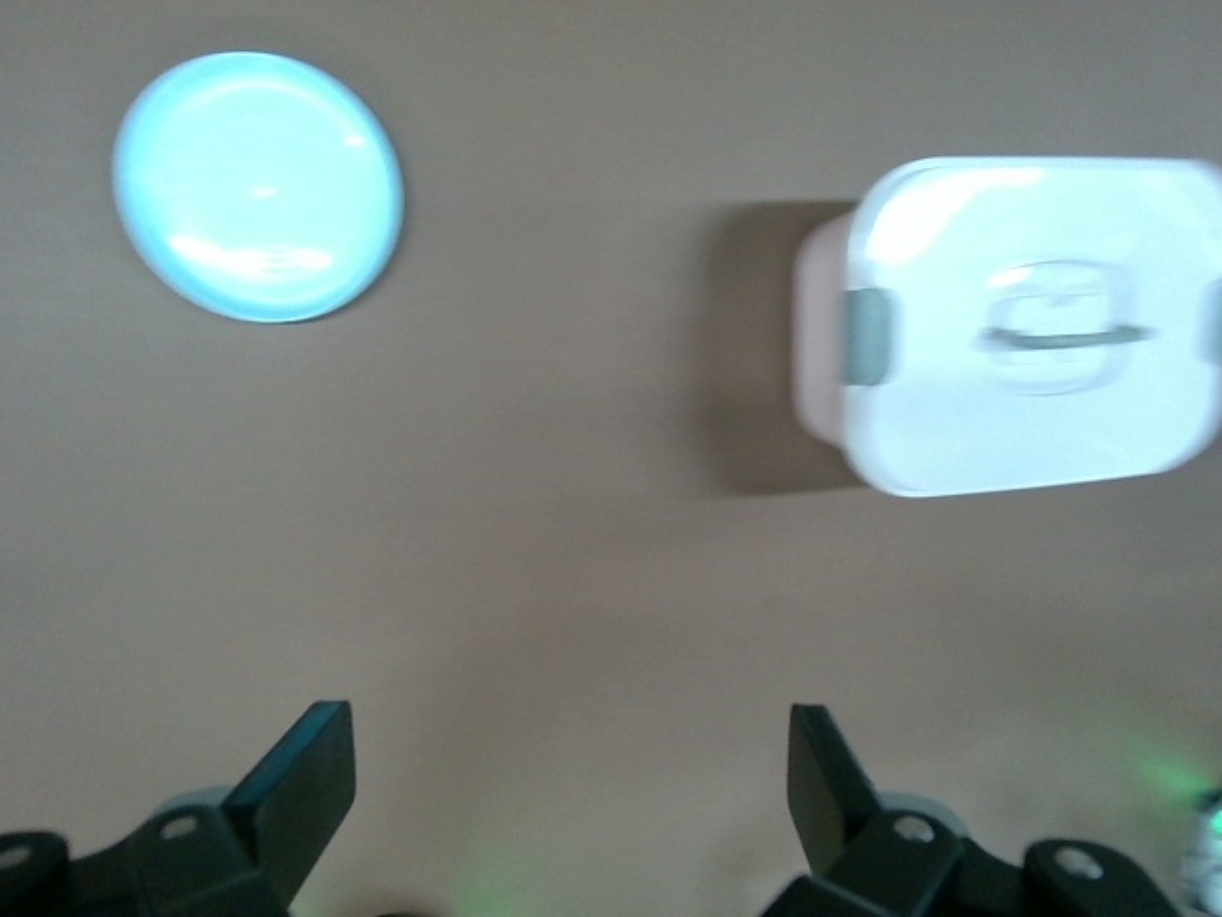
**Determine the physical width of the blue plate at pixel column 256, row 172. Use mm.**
194

